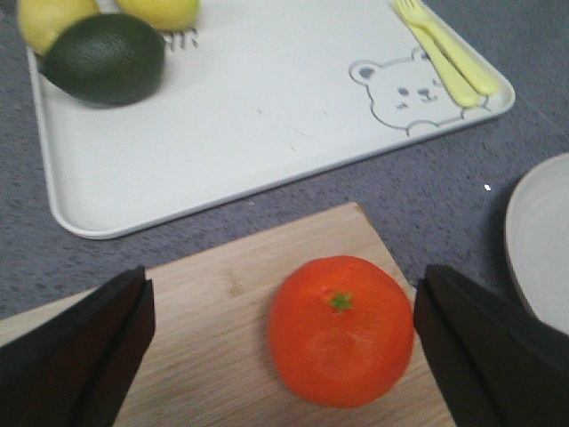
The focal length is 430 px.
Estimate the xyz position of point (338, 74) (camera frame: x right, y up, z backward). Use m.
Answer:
(0.048, 0.107, -0.393)

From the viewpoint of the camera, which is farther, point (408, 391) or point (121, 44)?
point (121, 44)

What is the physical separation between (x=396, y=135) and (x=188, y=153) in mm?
165

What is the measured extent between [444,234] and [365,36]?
22.4 cm

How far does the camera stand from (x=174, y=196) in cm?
30.0

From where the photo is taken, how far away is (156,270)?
254mm

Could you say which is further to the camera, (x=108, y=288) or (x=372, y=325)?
(x=372, y=325)

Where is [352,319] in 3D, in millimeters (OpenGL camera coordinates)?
(30, -56, -195)

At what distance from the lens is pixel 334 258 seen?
0.223 metres

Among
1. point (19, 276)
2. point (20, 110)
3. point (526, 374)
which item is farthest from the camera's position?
point (20, 110)

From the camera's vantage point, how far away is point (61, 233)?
11.04 inches

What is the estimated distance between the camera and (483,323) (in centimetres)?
8.2

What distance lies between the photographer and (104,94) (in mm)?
322

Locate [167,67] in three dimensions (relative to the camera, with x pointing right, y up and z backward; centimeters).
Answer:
(-10.2, 11.0, -38.1)

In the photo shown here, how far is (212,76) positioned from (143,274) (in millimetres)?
298

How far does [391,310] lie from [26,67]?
0.355 metres

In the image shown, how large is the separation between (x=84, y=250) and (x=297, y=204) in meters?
0.141

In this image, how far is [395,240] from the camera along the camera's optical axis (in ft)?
0.978

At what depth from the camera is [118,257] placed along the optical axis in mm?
274

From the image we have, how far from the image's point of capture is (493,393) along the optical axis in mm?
78

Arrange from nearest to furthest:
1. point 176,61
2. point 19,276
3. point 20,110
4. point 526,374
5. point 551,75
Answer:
point 526,374
point 19,276
point 20,110
point 176,61
point 551,75

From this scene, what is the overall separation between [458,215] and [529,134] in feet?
0.386

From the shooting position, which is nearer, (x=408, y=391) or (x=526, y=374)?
(x=526, y=374)
